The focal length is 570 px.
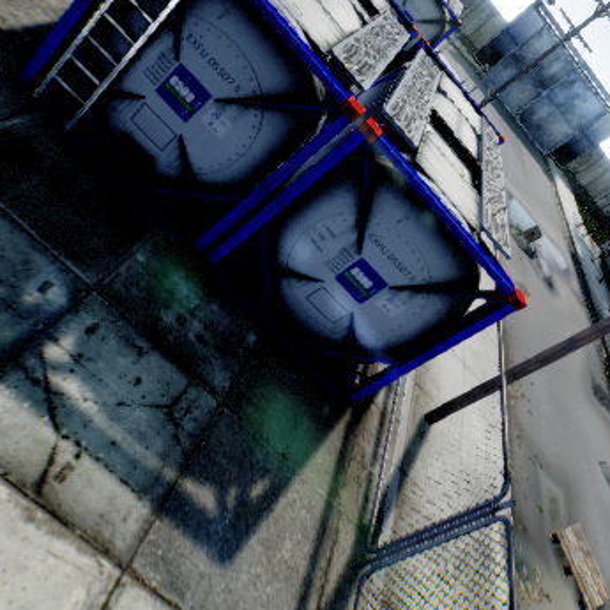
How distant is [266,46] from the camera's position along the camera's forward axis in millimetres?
5984

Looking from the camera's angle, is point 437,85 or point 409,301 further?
point 437,85

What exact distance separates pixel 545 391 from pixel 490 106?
25.5 metres

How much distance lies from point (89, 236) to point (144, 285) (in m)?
0.81

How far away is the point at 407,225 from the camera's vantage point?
666cm

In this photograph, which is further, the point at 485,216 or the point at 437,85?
the point at 437,85

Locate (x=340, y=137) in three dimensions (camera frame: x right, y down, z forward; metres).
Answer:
(0.52, -2.43, 7.89)

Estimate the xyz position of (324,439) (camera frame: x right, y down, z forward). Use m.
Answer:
(0.30, 1.71, 7.73)

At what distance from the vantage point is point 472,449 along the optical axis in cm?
1031

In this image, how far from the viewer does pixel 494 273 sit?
259 inches

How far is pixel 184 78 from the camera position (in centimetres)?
629

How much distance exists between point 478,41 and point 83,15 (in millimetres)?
39464

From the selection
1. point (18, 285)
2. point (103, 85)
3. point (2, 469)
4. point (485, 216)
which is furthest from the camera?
point (485, 216)

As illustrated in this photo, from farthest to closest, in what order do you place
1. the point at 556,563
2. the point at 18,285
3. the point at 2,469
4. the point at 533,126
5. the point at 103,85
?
the point at 533,126
the point at 556,563
the point at 103,85
the point at 18,285
the point at 2,469

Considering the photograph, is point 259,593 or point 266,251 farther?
point 266,251

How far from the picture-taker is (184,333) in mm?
6935

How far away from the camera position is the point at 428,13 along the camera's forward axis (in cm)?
1851

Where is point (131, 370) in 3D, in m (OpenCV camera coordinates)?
(-1.73, 0.62, 6.21)

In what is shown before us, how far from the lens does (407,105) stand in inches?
304

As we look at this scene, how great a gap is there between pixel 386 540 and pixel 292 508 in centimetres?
160

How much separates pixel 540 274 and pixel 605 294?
379 inches

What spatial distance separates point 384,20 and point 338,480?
25.2ft

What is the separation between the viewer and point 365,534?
7.41m
